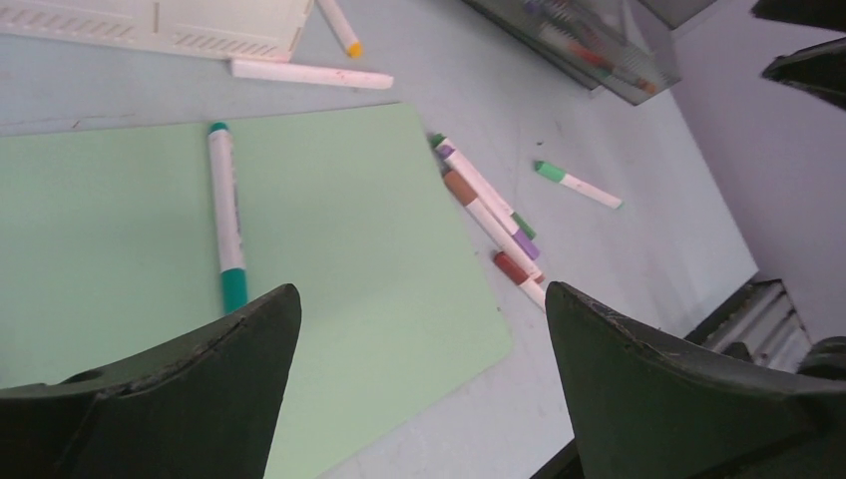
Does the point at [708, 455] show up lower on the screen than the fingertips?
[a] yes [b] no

[a] yes

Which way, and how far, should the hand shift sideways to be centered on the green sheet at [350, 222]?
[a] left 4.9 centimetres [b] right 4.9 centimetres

[a] left 4.9 centimetres

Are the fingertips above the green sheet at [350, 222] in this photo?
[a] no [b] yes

[a] no

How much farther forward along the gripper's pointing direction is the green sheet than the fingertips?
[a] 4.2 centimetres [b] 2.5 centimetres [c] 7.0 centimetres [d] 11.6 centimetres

[d] 11.6 centimetres

